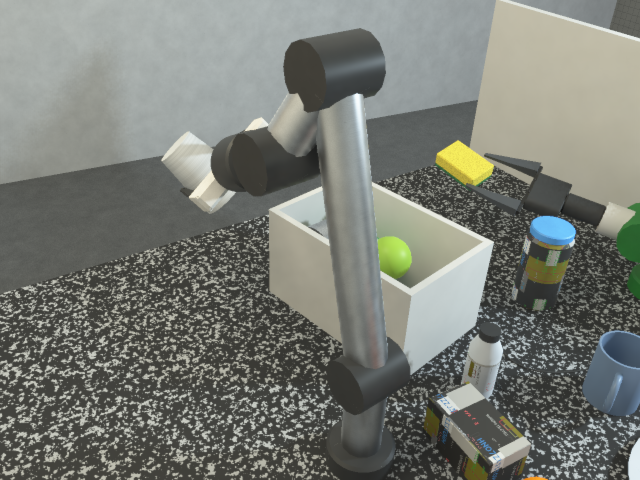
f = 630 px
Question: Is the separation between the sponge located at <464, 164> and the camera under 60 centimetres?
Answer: No

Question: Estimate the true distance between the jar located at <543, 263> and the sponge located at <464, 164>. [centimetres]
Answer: 25.3

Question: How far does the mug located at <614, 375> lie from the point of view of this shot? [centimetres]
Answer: 88.2

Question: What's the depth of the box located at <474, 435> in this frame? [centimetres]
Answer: 79.1

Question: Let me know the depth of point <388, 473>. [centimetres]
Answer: 81.4

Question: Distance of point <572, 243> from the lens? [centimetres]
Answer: 104.2

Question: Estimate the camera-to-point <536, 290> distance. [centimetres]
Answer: 107.9

